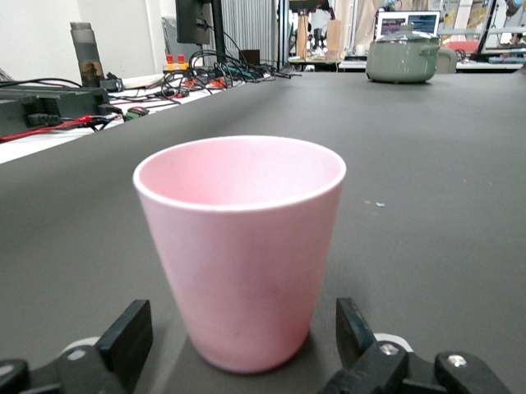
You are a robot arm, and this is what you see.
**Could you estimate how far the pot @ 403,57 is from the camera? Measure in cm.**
107.5 centimeters

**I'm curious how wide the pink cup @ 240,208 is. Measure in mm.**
64 millimeters

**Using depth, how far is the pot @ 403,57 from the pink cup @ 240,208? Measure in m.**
1.203 meters

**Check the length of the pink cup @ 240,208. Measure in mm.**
99 millimeters

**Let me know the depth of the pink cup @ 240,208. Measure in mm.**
84 millimeters

